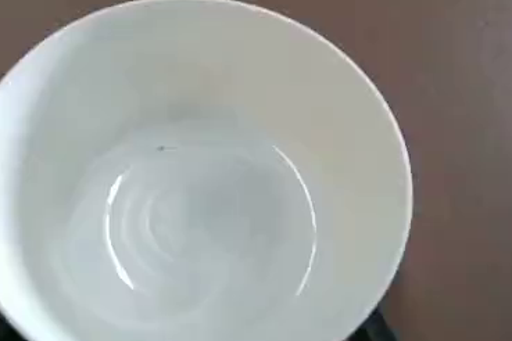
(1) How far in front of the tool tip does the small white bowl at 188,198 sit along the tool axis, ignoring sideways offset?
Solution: About 3.5 cm
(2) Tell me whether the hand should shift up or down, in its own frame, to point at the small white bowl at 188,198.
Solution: Up
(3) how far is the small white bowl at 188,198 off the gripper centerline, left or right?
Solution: 0.5 cm left
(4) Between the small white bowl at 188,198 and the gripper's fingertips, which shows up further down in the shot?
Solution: The gripper's fingertips
